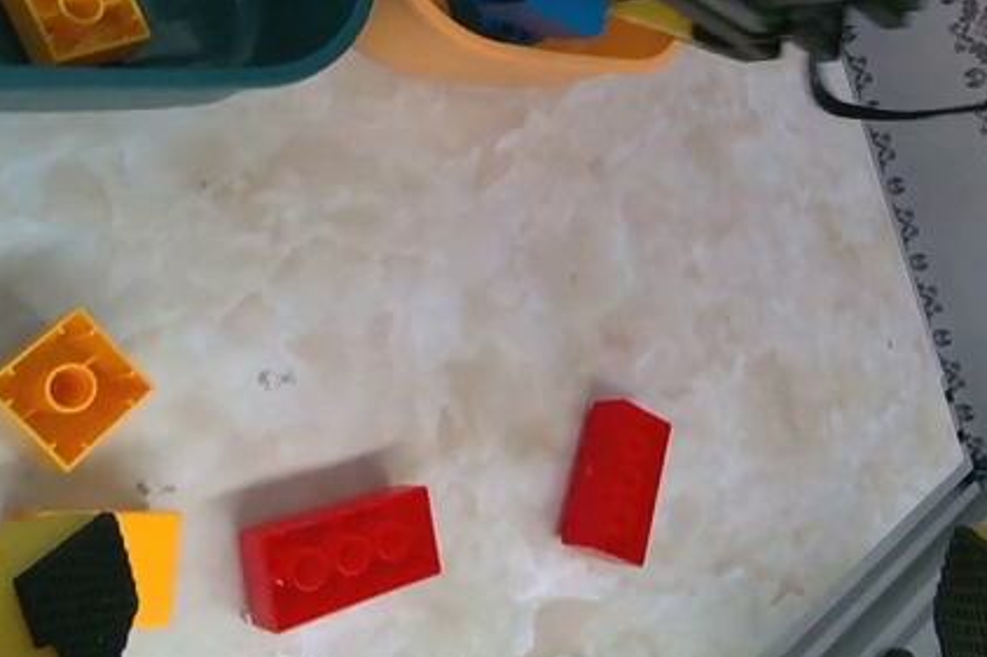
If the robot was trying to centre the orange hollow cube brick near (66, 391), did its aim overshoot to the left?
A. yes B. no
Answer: B
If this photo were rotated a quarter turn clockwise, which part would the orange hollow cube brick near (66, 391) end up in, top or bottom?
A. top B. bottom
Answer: A
